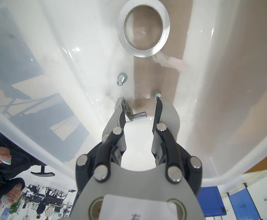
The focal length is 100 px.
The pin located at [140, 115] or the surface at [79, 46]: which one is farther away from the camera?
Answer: pin located at [140, 115]
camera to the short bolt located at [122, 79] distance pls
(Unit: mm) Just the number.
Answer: 130
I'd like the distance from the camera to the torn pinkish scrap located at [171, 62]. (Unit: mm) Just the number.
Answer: 124
